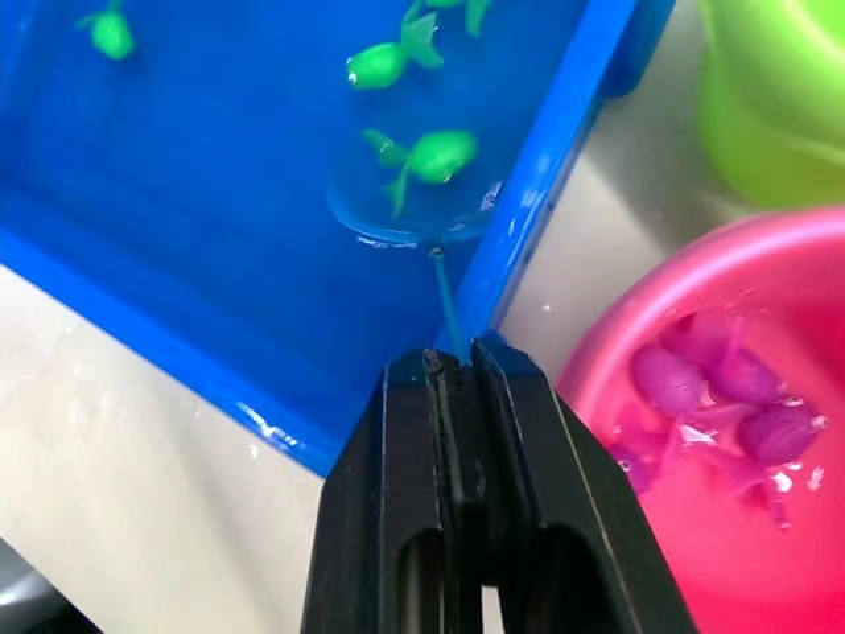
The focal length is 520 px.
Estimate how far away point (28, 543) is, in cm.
27.3
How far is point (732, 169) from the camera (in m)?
0.16
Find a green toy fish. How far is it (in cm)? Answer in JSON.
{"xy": [376, 66], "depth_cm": 18.6}
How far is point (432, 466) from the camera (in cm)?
6.0
